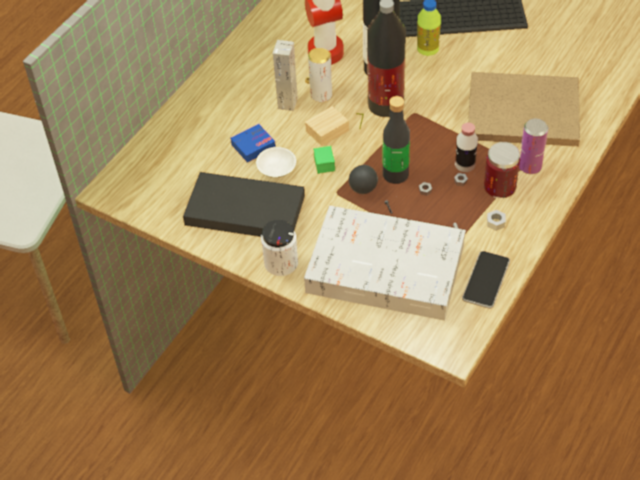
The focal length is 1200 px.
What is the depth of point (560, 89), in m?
2.87
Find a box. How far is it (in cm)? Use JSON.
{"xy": [522, 102], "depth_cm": 284.3}
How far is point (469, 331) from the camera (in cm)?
246.7
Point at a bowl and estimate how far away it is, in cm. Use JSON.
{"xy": [276, 162], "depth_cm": 278.1}
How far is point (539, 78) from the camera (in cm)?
289.2
